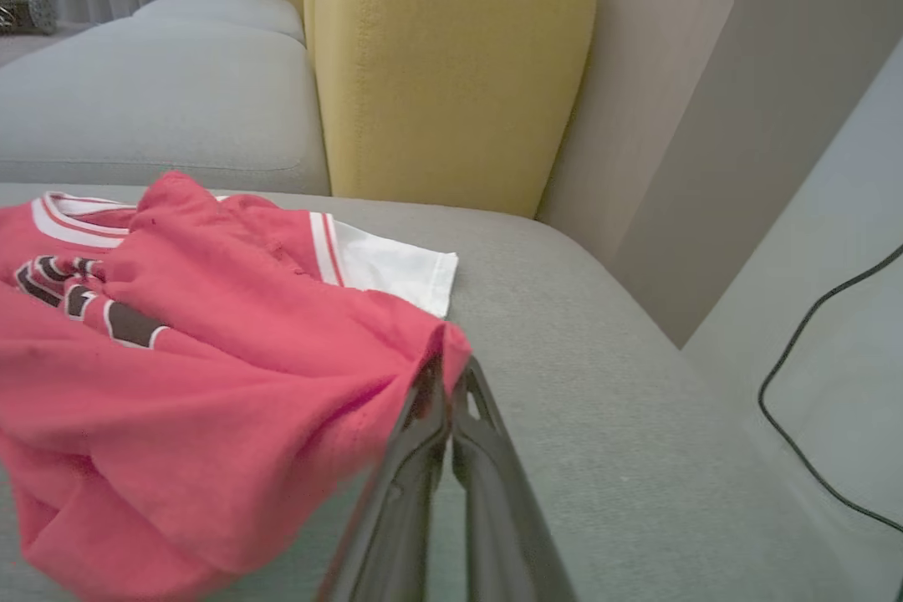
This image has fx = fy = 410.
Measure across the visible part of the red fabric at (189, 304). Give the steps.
Physical size ≈ 21.6 cm
Edges: (6, 468), (295, 210)
Apparent size = √((295 - 6)² + (468 - 210)²) = 387 px
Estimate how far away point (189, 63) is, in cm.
75.6
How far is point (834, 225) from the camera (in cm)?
49.3
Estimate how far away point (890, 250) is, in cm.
43.2
